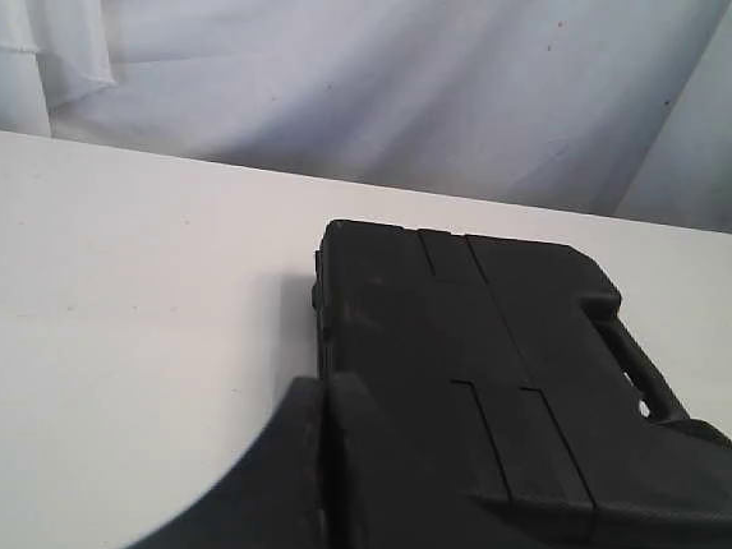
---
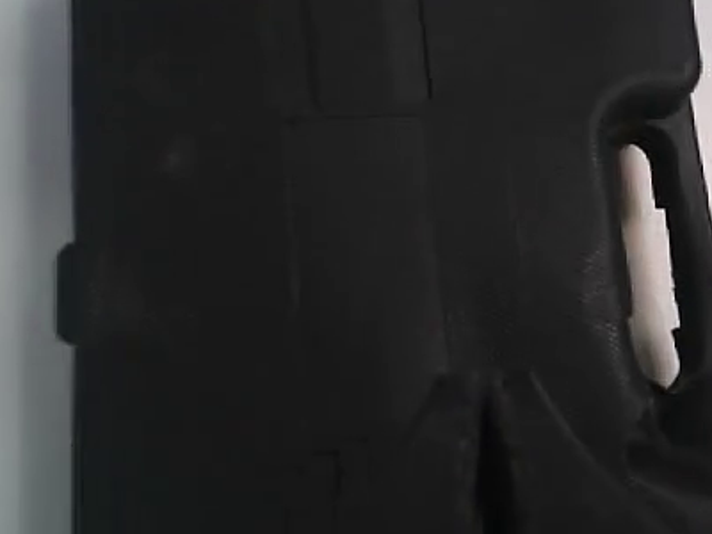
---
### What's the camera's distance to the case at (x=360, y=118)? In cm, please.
28.5 cm

